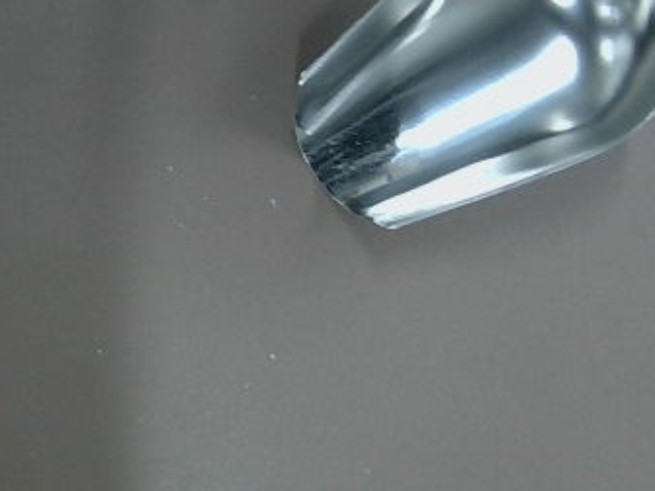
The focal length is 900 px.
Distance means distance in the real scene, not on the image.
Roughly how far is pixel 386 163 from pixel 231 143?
0.207 ft

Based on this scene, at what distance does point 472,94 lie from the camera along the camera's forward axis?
13.75 inches

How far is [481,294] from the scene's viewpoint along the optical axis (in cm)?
38.1

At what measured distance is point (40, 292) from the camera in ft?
1.190

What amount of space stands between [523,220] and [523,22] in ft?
0.269

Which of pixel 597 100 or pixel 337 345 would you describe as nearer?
pixel 597 100

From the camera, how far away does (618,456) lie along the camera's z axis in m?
0.393

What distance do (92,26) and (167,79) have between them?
1.43 inches

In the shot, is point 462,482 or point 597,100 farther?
point 462,482

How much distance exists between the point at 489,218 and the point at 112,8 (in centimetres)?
17.6

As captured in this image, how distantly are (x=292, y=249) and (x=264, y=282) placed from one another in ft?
0.058

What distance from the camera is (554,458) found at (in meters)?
0.390

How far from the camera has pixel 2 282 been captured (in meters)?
0.361

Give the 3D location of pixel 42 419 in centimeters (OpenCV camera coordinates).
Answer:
(-11.7, 7.1, 36.7)

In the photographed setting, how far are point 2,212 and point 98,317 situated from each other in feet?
0.190

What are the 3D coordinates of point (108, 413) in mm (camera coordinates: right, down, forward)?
(-90, 69, 370)

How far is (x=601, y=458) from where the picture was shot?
0.392 meters

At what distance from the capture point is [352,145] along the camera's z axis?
1.173 ft

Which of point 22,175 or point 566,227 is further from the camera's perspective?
point 566,227

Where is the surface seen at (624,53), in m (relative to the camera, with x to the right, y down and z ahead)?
(0.111, -0.072, 0.345)

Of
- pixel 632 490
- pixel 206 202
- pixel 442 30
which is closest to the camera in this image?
pixel 442 30

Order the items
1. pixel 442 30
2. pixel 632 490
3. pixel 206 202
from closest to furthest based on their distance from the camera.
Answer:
pixel 442 30
pixel 206 202
pixel 632 490

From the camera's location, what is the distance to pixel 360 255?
375mm
